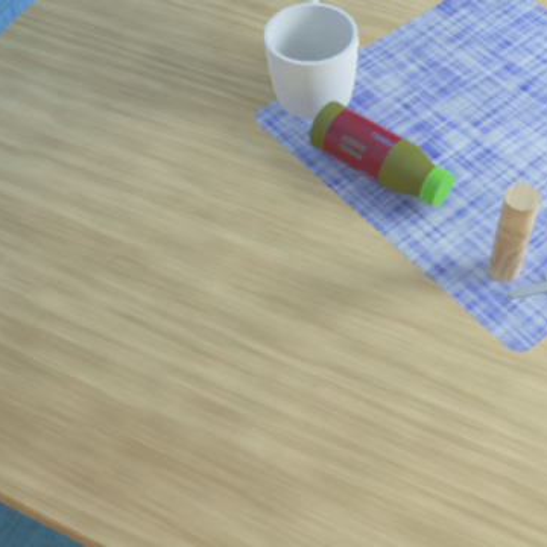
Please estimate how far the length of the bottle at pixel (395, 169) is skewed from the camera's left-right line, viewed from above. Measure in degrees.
41
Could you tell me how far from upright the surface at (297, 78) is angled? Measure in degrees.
2
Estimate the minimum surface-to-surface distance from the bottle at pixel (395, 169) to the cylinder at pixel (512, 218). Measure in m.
0.06
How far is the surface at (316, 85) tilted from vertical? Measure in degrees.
3
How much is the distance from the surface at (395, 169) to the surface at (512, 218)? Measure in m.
0.12
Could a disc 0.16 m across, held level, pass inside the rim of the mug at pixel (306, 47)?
no
